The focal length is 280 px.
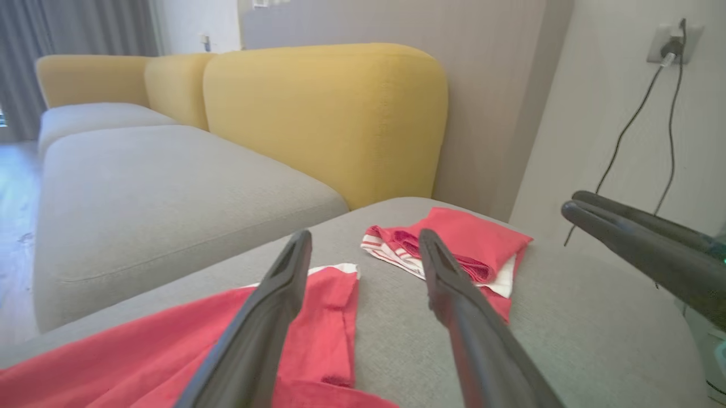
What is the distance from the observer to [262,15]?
1332mm

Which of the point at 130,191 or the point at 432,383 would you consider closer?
the point at 432,383

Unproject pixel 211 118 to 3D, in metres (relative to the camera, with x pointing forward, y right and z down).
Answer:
(1.306, -0.721, -0.468)

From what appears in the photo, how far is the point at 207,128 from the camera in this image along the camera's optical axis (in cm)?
140.4

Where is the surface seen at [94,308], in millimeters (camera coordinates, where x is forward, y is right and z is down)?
(364, -367, 127)

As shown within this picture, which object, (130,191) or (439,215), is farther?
(130,191)

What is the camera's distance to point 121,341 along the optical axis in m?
0.194

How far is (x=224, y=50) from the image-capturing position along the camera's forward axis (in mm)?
1675

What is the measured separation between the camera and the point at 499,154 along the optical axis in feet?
2.502

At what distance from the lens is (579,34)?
2.420 ft

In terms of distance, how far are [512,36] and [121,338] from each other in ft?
2.906

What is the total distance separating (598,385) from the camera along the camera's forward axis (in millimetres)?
229

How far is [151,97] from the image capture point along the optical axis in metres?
1.935

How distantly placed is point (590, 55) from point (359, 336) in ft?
3.181

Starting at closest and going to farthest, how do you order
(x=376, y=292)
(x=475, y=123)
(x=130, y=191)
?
(x=376, y=292) < (x=130, y=191) < (x=475, y=123)

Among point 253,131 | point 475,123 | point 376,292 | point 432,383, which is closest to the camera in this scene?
point 432,383

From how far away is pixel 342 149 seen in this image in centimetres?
71.4

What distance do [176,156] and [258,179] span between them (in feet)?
1.024

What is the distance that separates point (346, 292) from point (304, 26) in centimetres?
126.2

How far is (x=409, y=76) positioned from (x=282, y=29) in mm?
947

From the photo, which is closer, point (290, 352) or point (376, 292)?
point (290, 352)

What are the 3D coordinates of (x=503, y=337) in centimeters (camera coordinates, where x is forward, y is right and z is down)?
(6.5, 3.3, 2.9)

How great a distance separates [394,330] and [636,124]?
911 mm
